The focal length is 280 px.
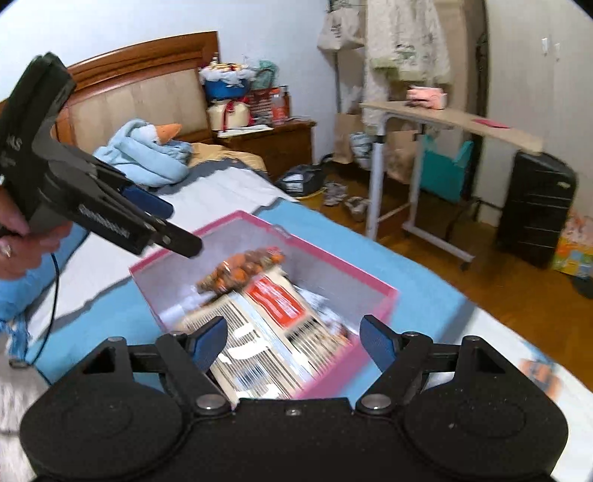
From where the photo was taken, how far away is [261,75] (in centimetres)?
125.1

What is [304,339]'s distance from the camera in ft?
0.920

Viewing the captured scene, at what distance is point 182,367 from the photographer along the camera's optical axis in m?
0.068

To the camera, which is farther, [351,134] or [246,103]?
[351,134]

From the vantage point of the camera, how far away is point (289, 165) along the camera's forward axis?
1.307m

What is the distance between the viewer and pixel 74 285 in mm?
501

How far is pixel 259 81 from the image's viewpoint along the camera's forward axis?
1.271 meters

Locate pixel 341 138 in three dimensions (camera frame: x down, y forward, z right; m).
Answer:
(-0.661, 1.712, 0.290)

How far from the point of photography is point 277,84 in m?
1.440

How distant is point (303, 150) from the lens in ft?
4.349

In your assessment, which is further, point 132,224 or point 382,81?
point 382,81

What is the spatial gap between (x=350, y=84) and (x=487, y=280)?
1467 mm

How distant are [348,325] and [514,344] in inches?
10.59

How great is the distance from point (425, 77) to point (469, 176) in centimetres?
60.7

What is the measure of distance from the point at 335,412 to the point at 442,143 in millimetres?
1776

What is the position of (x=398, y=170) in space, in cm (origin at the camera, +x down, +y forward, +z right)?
(-38.7, 141.0, 54.9)

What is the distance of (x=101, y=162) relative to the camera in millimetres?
206

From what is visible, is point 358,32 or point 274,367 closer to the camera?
point 274,367

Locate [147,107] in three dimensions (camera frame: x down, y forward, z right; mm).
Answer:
(-603, 1010, -651)

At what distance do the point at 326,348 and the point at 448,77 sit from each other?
155.7 centimetres

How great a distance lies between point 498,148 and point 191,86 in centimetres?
156.1

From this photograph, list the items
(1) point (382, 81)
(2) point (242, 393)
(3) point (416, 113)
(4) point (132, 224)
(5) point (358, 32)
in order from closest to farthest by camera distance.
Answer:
(4) point (132, 224), (2) point (242, 393), (3) point (416, 113), (1) point (382, 81), (5) point (358, 32)

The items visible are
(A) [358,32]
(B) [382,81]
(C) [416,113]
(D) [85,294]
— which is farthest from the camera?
(A) [358,32]
